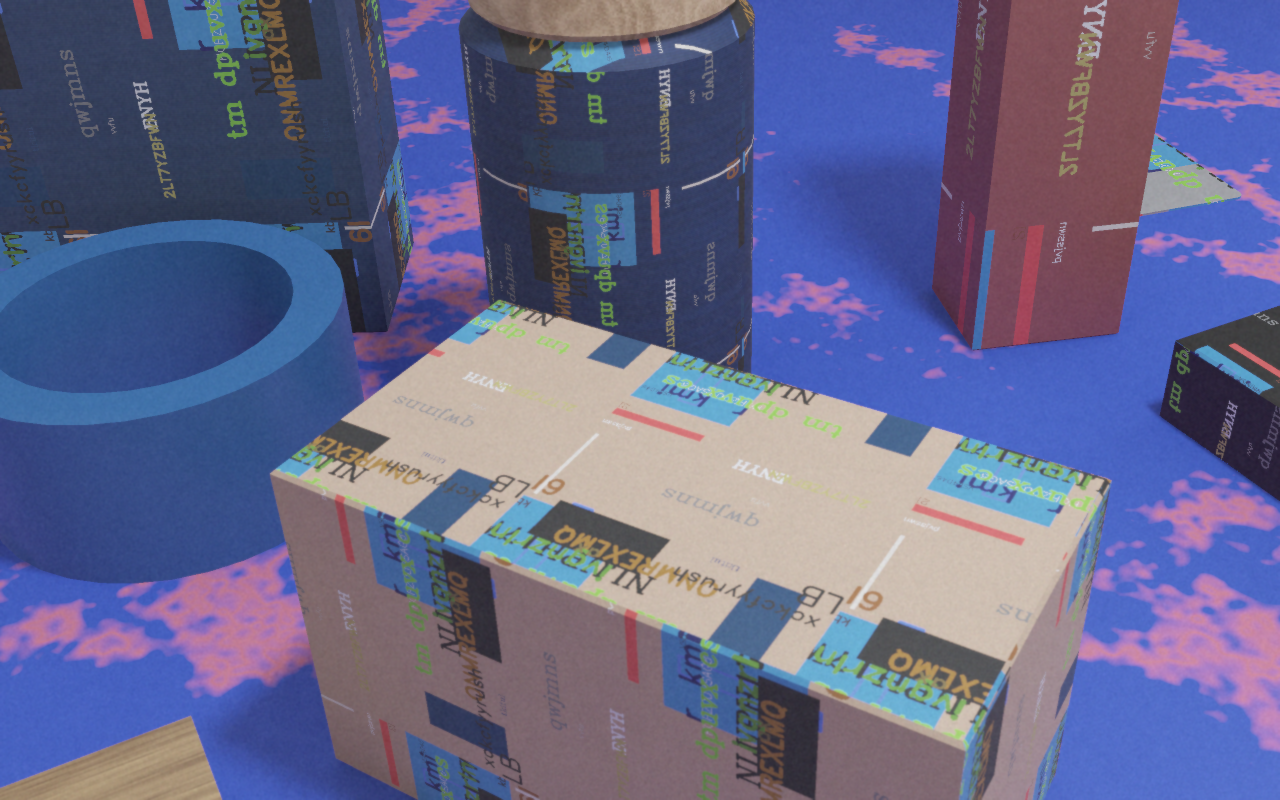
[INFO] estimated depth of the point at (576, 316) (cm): 34.4
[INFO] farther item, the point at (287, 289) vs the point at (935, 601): point at (287, 289)
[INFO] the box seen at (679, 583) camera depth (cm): 22.6
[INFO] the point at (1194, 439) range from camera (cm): 37.9
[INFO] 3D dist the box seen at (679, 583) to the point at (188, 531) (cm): 16.4
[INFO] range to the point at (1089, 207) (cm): 39.8
